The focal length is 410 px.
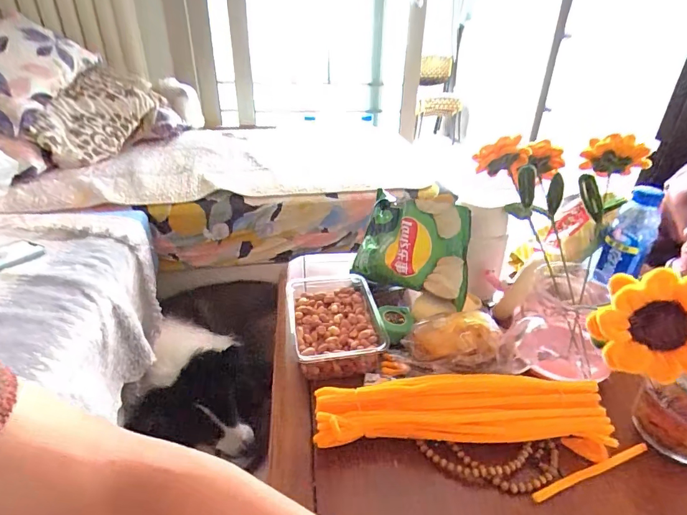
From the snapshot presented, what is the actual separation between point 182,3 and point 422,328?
4.421 ft

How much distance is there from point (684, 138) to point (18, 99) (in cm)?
205.6

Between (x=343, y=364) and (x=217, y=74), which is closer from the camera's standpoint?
(x=343, y=364)

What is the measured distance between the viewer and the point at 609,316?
0.285 m

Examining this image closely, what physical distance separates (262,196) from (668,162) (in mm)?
1454

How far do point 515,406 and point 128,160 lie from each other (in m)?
1.187

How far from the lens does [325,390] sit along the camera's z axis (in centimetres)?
43.4

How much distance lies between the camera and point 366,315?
0.563 m

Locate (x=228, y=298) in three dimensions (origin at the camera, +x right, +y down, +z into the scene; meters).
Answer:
(-0.321, 0.113, 1.155)

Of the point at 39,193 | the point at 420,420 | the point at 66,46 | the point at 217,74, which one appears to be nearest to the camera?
the point at 420,420

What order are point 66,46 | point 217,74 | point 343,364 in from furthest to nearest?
point 217,74 → point 66,46 → point 343,364

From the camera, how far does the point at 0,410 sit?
0.206m

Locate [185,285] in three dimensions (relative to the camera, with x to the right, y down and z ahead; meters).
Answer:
(-0.436, 0.078, 1.143)

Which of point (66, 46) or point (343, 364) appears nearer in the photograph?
point (343, 364)

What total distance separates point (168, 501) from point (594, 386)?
426mm

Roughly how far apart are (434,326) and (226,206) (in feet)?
2.405

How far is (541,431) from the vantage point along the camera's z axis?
0.417 metres

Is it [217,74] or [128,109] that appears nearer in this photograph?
[128,109]

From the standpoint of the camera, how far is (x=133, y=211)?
101.0 centimetres

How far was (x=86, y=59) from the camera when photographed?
124.8cm

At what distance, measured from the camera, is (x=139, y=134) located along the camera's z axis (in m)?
1.389

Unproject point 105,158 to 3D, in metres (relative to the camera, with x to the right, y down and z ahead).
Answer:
(-0.691, -0.288, 1.204)

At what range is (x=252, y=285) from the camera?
125.8 cm
